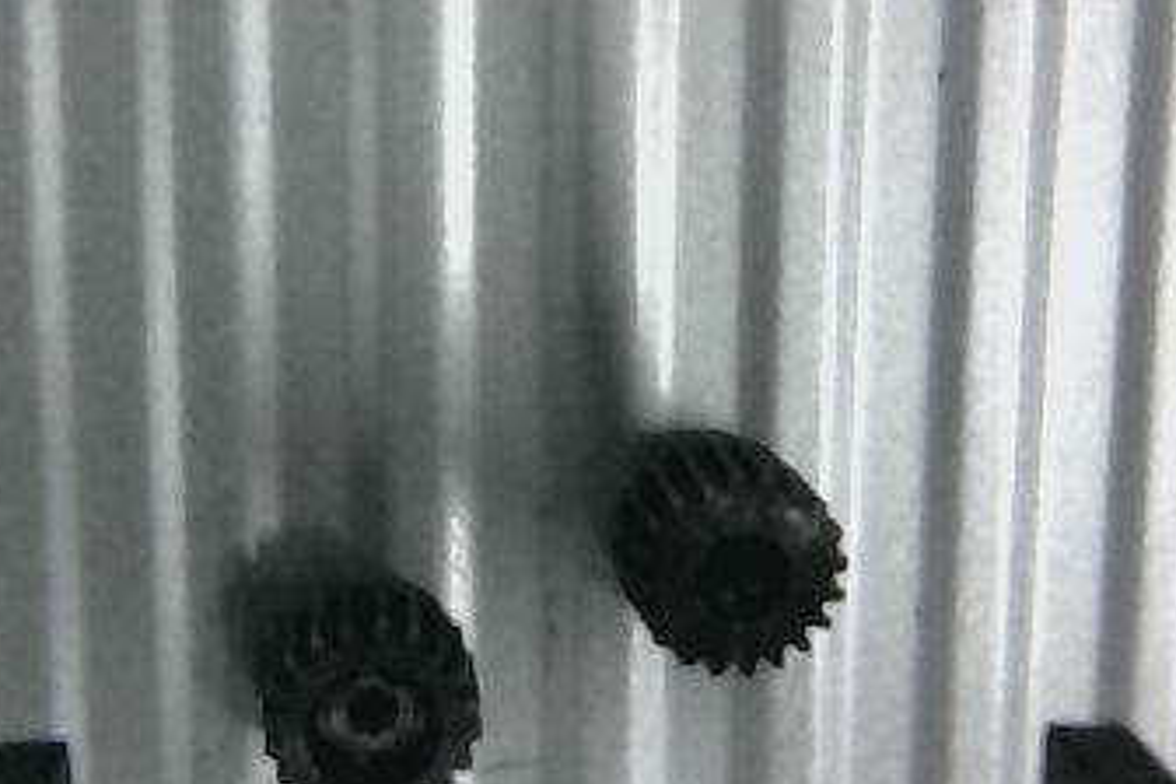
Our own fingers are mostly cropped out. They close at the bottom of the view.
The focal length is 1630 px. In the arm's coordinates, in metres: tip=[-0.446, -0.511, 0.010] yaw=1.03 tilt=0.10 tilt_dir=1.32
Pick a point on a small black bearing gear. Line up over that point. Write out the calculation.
Small black bearing gear: pixel (726, 544)
Going straight down, the gripper lands at: (531, 729)
Error right in the image ≈ 0.018 m
Error up in the image ≈ 0.022 m
Image right, in the arm's axes = (cos(yaw), sin(yaw)) = (cos(1.03), sin(1.03)) = (0.515, 0.857)
Image up, in the arm's axes = (-sin(yaw), cos(yaw)) = (-0.857, 0.515)
Move = error right × image right + error up × image up = 0.018 × (0.515, 0.857) + 0.022 × (-0.857, 0.515) = (-0.010, 0.027) m
Target = tip + move = (-0.446, -0.511) + (-0.010, 0.027) = (-0.456, -0.484) m
Length of the move = √((-0.010)² + 0.027²) = 0.029 m
Lined up already (within 0.02 m)? 0.029 ≥ 0.02, so no
